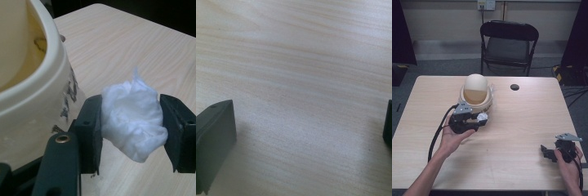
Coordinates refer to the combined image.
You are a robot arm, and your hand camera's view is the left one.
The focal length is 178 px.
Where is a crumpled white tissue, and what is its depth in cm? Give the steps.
Location: (132, 118)
Endpoints: (110, 140), (157, 93)
Size in the image = sqrt((157 - 110)^2 + (140 - 93)^2) = 66 px
Actual size: about 3.8 cm
Distance = focal length * actual size / size in the image = 178 * 3.8 / 66 = 10.2 cm
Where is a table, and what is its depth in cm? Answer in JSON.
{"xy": [170, 53], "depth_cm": 39.6}
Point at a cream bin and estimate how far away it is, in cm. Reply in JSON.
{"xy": [2, 102], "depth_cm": 9.6}
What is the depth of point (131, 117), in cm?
9.5
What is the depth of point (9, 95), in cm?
9.8
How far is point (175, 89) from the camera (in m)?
0.318
